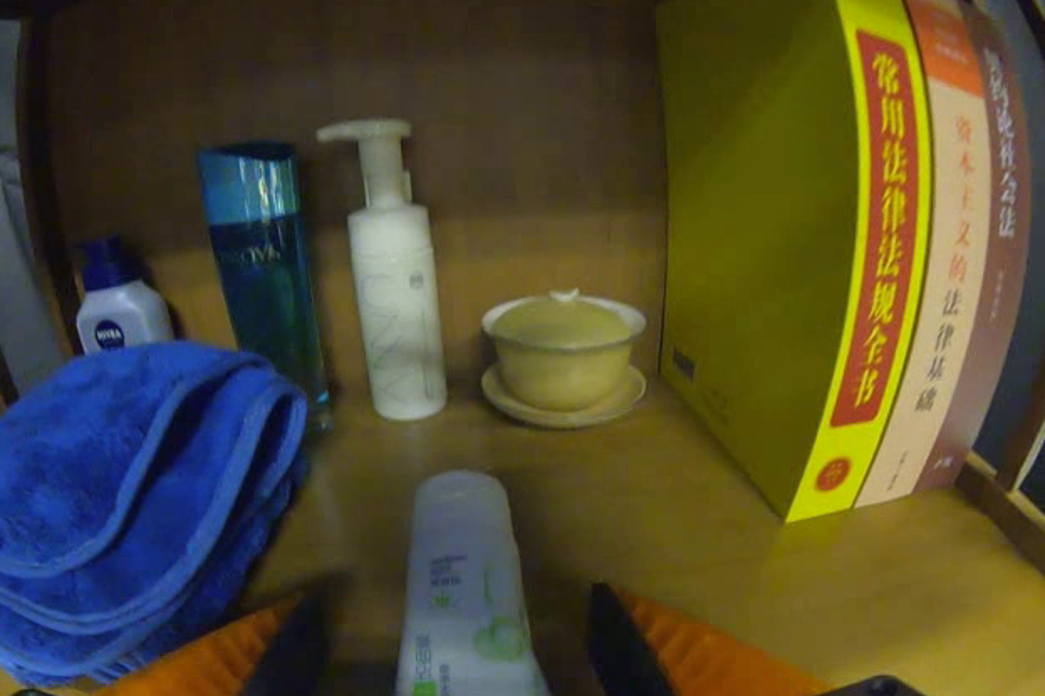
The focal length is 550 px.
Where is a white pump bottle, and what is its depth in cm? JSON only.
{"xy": [395, 277], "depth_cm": 28.3}
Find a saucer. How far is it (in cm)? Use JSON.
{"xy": [566, 416], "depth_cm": 29.7}
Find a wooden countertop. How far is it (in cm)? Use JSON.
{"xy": [710, 520], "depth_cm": 21.7}
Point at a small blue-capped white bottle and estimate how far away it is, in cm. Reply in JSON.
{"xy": [119, 306], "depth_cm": 28.5}
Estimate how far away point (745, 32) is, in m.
0.157
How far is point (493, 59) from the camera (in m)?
0.257
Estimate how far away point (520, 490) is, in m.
0.254
